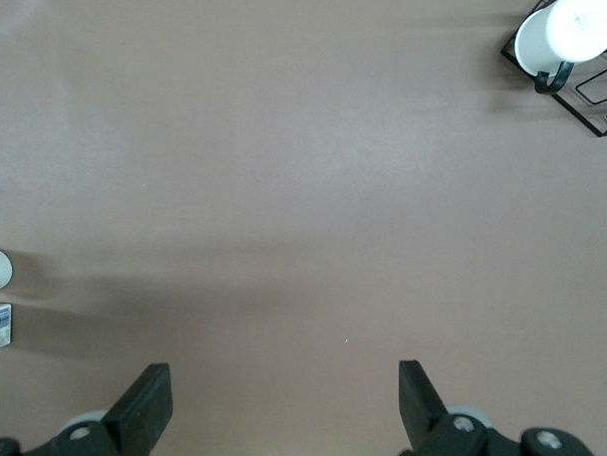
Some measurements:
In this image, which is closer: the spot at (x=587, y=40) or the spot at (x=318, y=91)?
The spot at (x=587, y=40).
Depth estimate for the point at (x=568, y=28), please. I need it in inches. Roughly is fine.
19 in or so.
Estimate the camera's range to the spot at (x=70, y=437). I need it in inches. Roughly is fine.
Maybe 4 in.
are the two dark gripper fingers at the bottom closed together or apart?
they're apart, with a wide gap between them.
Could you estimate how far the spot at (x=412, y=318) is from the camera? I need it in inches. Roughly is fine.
Maybe 26 in.
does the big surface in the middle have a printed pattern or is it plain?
it's plain, with just a few faint specks and some soft shading.
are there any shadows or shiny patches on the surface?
yes, there are soft dark shadows on the left and some faint glare toward the top.
